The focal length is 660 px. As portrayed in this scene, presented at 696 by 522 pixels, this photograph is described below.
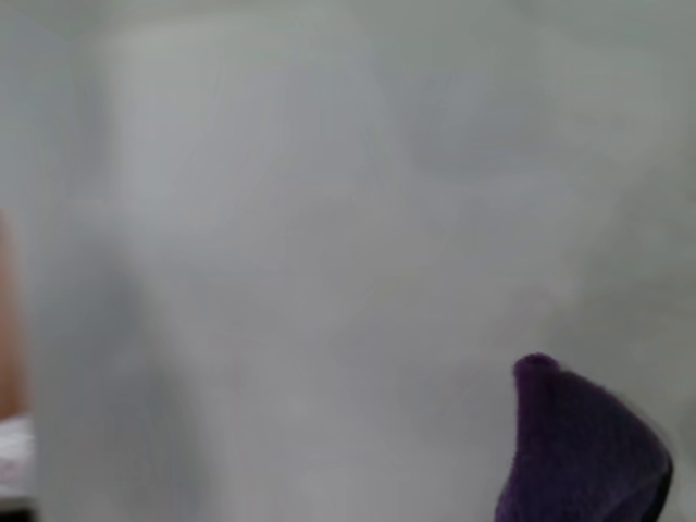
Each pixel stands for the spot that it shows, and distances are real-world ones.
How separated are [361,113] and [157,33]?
11.8 centimetres

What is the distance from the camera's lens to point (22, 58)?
353 mm

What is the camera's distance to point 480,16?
12.33 inches

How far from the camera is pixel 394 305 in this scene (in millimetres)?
295

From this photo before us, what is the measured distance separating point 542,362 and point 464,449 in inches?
1.92

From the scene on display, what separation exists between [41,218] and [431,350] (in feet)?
0.681

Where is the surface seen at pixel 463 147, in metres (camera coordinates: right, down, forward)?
(0.050, -0.053, 0.302)

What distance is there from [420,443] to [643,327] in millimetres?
104

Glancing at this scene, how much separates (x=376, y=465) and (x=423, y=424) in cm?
2.7

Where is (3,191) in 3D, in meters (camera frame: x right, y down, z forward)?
(-0.182, -0.037, 0.344)

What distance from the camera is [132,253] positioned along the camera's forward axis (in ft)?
1.064

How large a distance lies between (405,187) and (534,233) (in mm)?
61

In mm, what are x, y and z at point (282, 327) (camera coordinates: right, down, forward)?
(-34, 30, 303)

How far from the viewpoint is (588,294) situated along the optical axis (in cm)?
28.0

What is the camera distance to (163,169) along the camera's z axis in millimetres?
329

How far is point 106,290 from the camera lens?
324 mm

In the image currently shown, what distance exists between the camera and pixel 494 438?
0.905ft

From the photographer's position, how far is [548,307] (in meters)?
0.282
